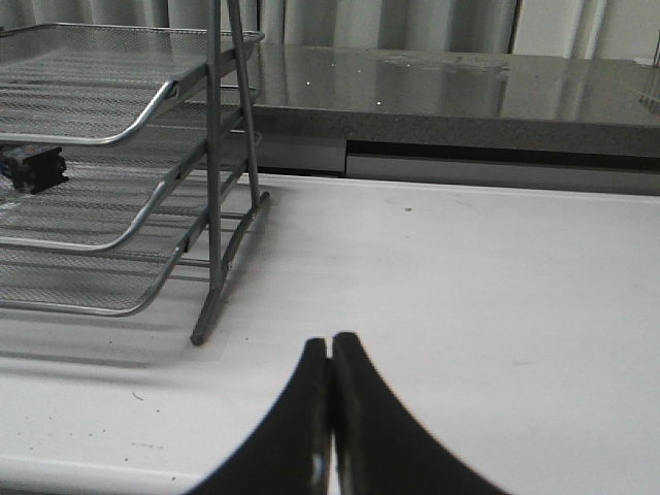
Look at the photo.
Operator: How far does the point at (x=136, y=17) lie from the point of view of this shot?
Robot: 1.223 metres
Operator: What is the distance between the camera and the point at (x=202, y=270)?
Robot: 0.482 metres
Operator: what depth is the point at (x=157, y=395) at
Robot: 0.344 metres
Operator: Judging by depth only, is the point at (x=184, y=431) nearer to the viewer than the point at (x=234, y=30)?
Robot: yep
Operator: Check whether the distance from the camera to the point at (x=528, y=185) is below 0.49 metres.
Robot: nope
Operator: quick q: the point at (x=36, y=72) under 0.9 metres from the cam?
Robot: yep
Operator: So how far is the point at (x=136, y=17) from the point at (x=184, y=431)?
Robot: 1.168 metres
